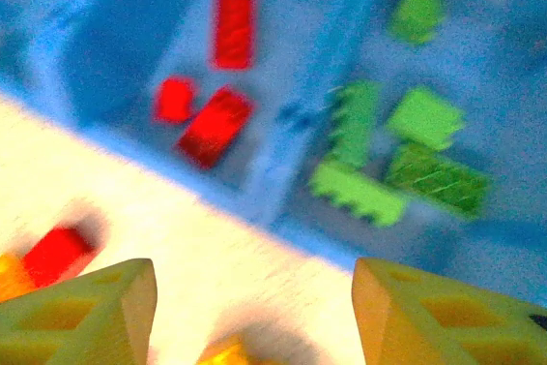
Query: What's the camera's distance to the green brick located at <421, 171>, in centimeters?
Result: About 26.9 centimeters.
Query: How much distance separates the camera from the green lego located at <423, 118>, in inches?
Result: About 10.5 inches.
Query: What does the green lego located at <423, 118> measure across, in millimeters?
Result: About 41 millimeters.
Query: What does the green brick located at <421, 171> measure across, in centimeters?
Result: About 3.0 centimeters.
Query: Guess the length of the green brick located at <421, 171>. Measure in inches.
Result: About 2.6 inches.
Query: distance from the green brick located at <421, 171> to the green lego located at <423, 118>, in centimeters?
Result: About 3.8 centimeters.
